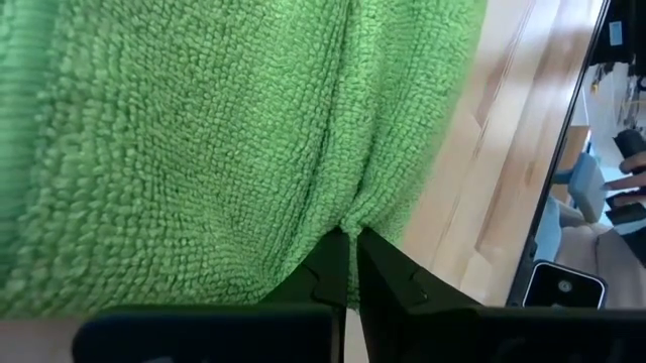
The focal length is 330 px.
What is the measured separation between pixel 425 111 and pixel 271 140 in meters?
0.053

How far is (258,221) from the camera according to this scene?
0.293 feet

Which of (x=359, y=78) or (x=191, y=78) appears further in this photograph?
(x=359, y=78)

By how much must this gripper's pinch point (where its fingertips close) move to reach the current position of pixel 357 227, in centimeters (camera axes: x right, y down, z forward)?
(0.0, -0.6, -1.0)

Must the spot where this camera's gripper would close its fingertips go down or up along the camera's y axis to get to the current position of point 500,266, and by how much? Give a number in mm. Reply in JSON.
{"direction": "down", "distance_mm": 29}

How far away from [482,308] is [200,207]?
65 millimetres

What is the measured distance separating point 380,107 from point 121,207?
7.6 cm

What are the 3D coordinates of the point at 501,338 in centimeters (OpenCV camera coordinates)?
(1.9, 1.7, 3.6)

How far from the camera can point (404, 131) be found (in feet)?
0.347

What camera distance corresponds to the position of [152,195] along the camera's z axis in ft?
0.229

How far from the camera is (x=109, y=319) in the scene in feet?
0.113

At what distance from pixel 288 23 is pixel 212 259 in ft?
0.206

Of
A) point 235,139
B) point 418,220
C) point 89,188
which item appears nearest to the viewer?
point 89,188

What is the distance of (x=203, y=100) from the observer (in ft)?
0.253

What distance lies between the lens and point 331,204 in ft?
0.314

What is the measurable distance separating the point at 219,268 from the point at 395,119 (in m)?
0.069

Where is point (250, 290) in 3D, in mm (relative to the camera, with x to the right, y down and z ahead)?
(-20, 28, 86)

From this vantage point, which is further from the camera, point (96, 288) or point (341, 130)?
point (341, 130)

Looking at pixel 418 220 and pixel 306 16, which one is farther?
pixel 418 220

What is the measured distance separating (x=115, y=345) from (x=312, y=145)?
0.067 meters

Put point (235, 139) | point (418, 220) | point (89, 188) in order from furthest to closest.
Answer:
point (418, 220)
point (235, 139)
point (89, 188)

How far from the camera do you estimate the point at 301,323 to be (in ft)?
0.114

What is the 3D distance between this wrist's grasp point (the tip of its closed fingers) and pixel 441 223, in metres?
0.043

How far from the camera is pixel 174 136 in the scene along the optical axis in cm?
7.3

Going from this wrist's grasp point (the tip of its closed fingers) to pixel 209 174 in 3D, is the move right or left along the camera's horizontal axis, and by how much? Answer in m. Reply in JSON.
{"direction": "left", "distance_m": 0.039}

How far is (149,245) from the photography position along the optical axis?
0.069m

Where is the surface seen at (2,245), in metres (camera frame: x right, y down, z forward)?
(-0.054, 0.010, 0.054)
